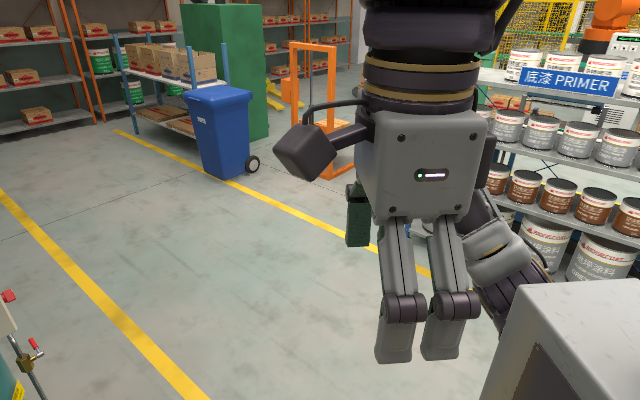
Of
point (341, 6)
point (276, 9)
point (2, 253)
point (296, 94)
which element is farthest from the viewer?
point (341, 6)

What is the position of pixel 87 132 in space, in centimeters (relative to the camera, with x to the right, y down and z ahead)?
(-320.5, -93.0, 519.2)

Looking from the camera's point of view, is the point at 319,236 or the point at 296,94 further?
the point at 296,94

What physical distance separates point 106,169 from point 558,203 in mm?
4218

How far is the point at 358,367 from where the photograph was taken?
1.99 meters

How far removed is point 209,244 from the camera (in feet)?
9.62

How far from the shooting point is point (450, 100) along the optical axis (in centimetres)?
19.5

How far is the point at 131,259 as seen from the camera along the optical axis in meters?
2.76

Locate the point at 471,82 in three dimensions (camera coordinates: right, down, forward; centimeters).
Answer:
(7.9, -6.1, 19.7)

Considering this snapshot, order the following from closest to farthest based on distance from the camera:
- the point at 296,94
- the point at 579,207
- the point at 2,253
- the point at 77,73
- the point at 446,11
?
the point at 446,11
the point at 579,207
the point at 2,253
the point at 296,94
the point at 77,73

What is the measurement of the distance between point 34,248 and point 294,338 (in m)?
2.18

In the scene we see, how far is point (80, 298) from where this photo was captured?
7.885 feet

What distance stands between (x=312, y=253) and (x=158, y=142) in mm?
3103

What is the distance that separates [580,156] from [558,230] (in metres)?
0.47

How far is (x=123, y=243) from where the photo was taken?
293.1 cm

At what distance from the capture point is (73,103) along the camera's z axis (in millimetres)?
5654

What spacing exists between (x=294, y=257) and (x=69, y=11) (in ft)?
16.84

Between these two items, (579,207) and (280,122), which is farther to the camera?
(280,122)

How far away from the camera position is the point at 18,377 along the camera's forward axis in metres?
1.91

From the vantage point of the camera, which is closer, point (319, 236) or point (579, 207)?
point (579, 207)

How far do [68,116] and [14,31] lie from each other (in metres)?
1.17

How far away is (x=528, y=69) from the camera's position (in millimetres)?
2002

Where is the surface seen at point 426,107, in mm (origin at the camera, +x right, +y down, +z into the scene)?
(55, -48, 194)
